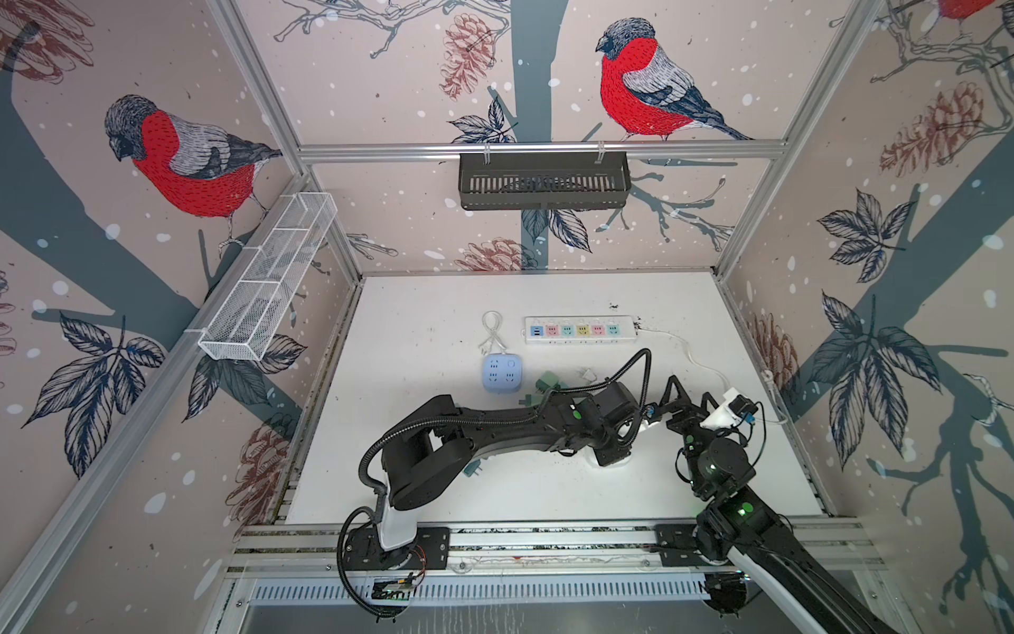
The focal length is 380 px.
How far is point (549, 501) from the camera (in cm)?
81.8
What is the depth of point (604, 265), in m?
1.259
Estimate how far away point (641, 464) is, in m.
0.850
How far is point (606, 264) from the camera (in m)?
1.259
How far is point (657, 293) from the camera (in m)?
1.200
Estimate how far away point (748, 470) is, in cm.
55.5
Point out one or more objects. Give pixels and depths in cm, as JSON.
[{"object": "blue square socket hub", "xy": [501, 372], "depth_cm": 97.5}, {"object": "white power strip cable", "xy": [699, 365], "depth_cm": 101.0}, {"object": "white blue hub cable", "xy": [491, 319], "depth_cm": 111.3}, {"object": "green plug adapter", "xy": [549, 379], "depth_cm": 97.9}, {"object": "white multicolour power strip", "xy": [538, 329], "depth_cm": 106.3}]
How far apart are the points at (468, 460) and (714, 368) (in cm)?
79.3
